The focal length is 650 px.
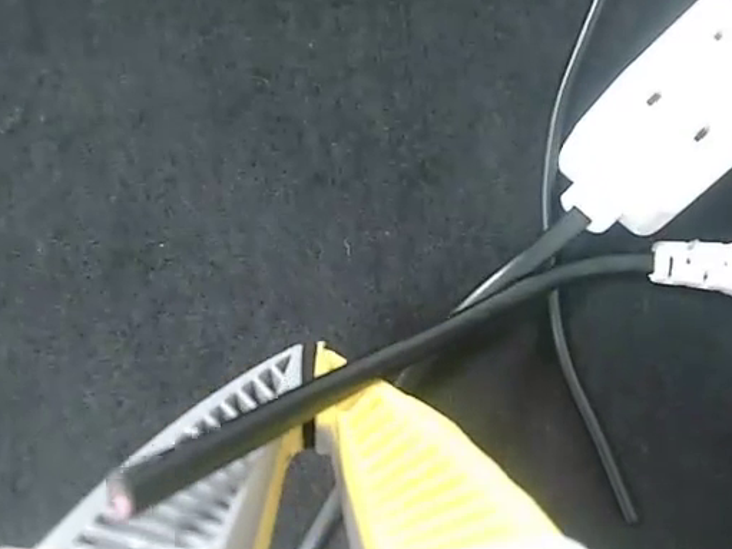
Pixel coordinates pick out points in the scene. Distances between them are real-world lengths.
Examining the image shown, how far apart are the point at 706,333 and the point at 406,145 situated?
0.08m

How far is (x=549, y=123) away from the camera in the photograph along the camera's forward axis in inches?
6.24

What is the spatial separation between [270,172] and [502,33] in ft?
0.22

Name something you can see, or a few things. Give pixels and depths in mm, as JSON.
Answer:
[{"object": "white socket block", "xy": [695, 116], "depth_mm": 140}]

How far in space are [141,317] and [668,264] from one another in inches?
4.76

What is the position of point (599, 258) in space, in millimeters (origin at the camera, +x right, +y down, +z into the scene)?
(52, -4, 148)

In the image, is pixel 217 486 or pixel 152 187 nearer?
pixel 217 486

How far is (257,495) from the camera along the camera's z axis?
3.74 inches

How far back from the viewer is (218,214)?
159 mm

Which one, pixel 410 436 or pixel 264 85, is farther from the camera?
pixel 264 85

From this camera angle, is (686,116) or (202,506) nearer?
(202,506)

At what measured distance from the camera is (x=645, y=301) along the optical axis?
0.15 meters

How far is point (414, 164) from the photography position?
6.27 inches

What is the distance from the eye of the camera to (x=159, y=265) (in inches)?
6.21

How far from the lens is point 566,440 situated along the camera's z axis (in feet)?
0.47

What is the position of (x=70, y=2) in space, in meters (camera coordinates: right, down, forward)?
(-0.080, -0.074, 0.174)

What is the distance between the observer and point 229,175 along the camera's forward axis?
6.35 inches
